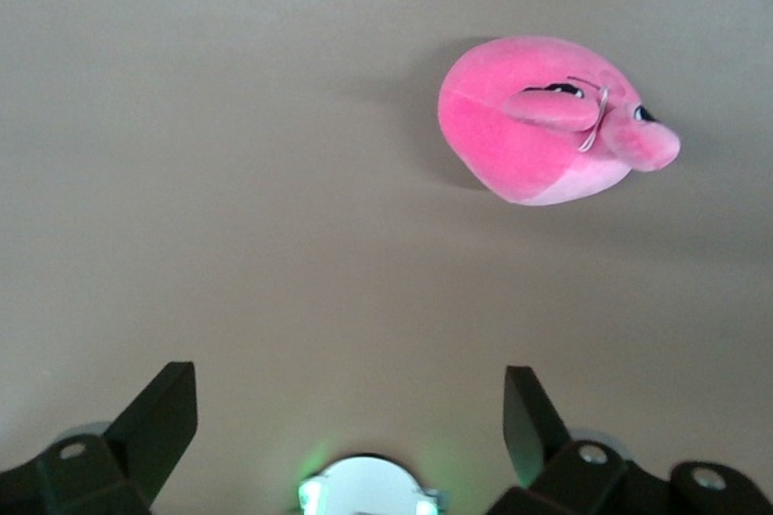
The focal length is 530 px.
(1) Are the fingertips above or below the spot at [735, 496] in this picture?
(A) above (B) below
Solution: A
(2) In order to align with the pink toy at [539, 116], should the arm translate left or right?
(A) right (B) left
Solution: A
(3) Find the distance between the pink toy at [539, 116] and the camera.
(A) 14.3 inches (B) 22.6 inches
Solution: A
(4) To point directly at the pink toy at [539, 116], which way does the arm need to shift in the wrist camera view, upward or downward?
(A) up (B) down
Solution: A
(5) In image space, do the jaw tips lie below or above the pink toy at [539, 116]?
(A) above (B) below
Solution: B
